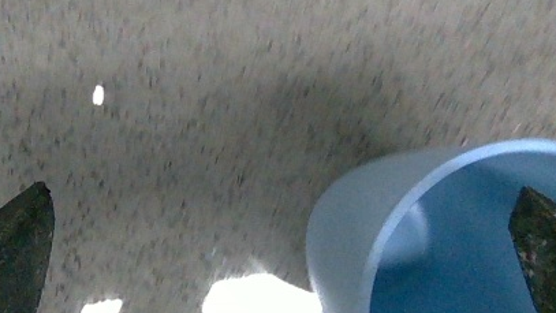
> Which direction along each gripper axis, and how far, to get the fingertips on the blue cup near (x=415, y=276)? Reply in plain English.
65 millimetres to the right, 93 millimetres down and 72 millimetres forward, relative to the hand.
